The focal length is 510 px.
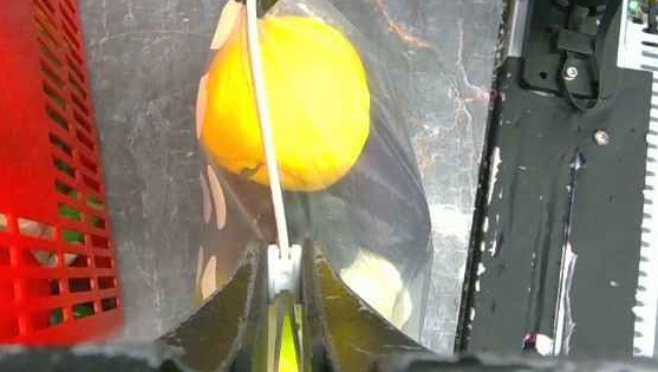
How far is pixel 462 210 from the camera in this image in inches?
15.53

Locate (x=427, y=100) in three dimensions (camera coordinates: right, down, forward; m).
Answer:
(0.077, -0.068, 0.413)

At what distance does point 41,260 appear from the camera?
25.1 cm

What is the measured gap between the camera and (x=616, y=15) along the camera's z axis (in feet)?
1.383

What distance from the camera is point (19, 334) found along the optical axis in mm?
209

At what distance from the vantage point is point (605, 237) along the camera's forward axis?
0.389 metres

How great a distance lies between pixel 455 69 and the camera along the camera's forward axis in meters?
0.419

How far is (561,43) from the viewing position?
0.408 m

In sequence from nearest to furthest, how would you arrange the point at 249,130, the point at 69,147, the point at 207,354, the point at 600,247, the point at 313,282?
the point at 207,354
the point at 313,282
the point at 249,130
the point at 69,147
the point at 600,247

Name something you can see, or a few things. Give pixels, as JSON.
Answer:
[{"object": "zipper", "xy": [259, 102]}]

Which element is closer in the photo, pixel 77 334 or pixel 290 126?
pixel 290 126

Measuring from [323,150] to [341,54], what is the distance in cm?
4.1

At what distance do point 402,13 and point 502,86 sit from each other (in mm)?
101

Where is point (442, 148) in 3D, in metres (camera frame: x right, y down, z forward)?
(0.087, -0.029, 0.405)

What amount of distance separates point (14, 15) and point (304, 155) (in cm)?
19.6

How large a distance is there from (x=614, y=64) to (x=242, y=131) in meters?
0.341

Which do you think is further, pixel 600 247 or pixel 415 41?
pixel 415 41

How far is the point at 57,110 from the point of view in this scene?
0.309 metres
